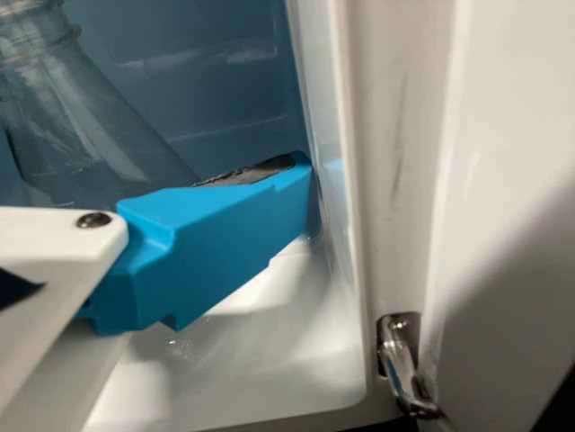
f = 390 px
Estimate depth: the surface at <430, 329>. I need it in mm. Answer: 94 mm
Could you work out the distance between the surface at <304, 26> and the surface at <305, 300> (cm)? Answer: 11.4 cm
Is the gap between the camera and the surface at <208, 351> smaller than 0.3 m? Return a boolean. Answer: true
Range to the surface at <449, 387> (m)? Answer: 0.095 m
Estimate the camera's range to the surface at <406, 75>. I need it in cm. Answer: 6.1 cm
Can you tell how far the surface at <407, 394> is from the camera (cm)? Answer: 10.6 cm
